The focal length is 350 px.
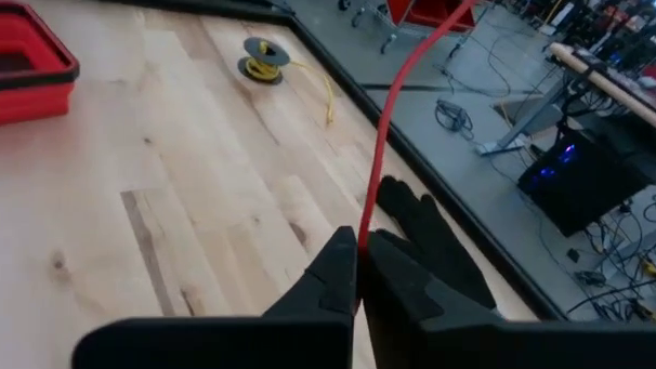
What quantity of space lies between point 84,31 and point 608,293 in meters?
2.422

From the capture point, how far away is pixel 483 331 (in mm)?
41

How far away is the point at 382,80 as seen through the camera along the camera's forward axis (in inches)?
100.58

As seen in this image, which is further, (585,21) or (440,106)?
(585,21)

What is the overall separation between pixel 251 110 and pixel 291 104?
0.222ft

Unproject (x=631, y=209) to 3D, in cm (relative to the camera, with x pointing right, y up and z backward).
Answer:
(189.7, -15.6, -218.2)

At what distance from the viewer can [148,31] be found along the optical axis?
463 mm

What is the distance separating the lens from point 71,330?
0.217 metres

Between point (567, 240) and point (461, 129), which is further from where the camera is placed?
point (461, 129)

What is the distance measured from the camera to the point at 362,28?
10.281ft

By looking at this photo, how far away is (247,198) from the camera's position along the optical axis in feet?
1.128

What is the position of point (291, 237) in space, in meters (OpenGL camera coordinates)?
(-0.035, -0.051, -0.334)

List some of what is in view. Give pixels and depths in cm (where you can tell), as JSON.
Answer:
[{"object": "yellow spool", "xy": [261, 66], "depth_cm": 48.3}, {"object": "red cord", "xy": [369, 207]}]

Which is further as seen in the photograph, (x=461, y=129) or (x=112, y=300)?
(x=461, y=129)

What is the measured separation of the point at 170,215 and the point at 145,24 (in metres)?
0.321

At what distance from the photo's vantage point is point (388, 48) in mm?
3055

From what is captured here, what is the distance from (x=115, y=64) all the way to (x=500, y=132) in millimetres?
2951

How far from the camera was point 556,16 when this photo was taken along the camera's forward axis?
4.828 m
